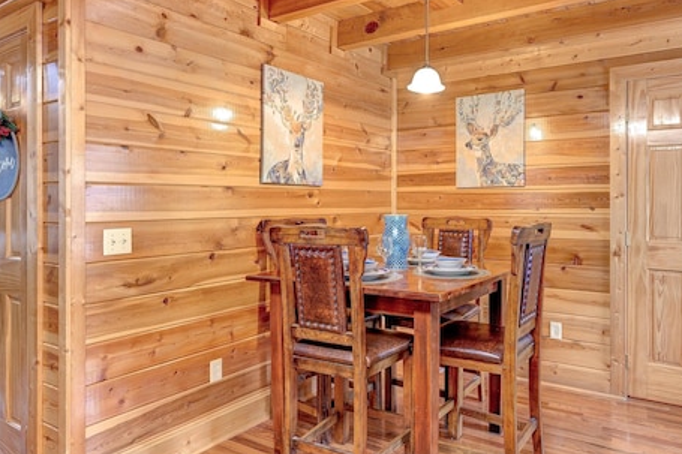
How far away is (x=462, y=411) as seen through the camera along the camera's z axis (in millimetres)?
2674

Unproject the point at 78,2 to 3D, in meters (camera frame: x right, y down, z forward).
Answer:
(-1.09, -0.94, 2.26)

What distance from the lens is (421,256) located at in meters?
2.78

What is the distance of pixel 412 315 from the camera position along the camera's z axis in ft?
7.10

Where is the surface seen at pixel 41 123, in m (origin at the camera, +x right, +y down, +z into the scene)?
(-1.30, -0.45, 2.38)

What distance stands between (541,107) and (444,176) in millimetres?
909

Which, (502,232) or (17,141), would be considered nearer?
(17,141)

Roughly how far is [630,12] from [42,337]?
3.67 m

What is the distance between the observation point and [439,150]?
407 centimetres

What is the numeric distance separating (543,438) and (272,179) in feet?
7.06

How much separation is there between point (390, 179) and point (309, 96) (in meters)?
1.15

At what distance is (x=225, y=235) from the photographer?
9.62ft

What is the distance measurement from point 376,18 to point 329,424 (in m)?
2.63

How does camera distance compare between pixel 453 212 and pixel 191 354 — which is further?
pixel 453 212

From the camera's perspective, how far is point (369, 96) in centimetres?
405

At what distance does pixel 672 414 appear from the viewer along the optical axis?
2991mm

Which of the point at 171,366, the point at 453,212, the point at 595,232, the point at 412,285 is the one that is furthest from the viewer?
the point at 453,212

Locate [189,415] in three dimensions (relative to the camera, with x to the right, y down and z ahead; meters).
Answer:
(-0.77, 0.97, 2.77)

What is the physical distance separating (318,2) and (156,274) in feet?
5.73

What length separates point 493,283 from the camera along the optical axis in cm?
261

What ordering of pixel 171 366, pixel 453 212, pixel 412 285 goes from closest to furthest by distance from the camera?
pixel 412 285
pixel 171 366
pixel 453 212

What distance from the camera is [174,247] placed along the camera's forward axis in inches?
105
